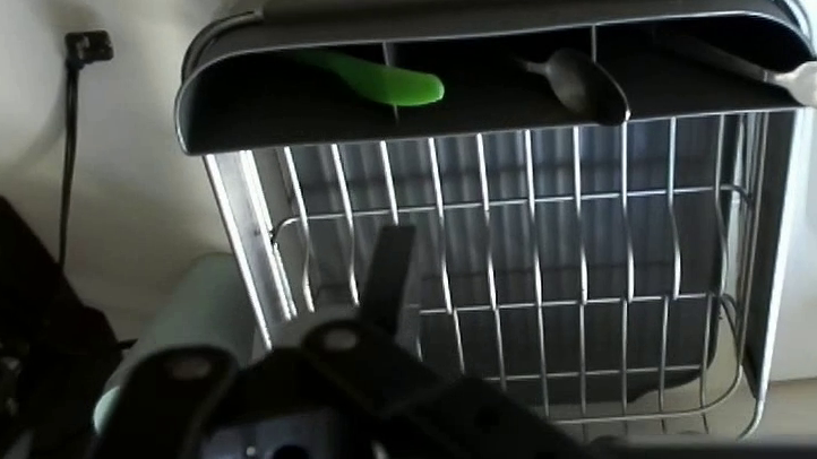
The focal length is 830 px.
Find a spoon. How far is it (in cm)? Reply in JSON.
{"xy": [585, 87], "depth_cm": 39.3}
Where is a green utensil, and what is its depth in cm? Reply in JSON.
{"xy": [394, 87], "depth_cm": 38.4}
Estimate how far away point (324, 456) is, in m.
0.116
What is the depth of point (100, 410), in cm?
51.2
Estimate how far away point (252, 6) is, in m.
0.401
